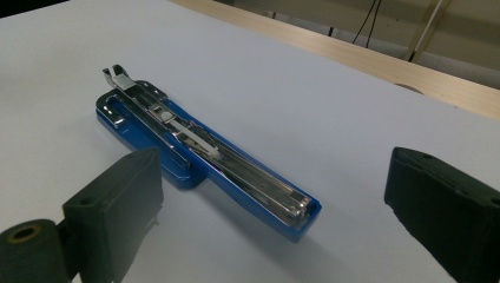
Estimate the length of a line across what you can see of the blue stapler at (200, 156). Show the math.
Physical size ≈ 4.9 cm
Endpoints: (178, 188), (217, 133)
Size in pixels = √((217 − 178)² + (188 − 133)²) = 67 px
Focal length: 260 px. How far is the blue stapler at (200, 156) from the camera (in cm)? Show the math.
Distance from the camera = focal length × physical size / size in pixels = 260 × 4.9 / 67 = 19.0 cm
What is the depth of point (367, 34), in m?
1.264
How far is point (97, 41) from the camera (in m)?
0.345
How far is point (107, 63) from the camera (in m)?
0.307
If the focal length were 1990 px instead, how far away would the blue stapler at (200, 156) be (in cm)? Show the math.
Distance from the camera = focal length × physical size / size in pixels = 1990 × 4.9 / 67 = 145.5 cm
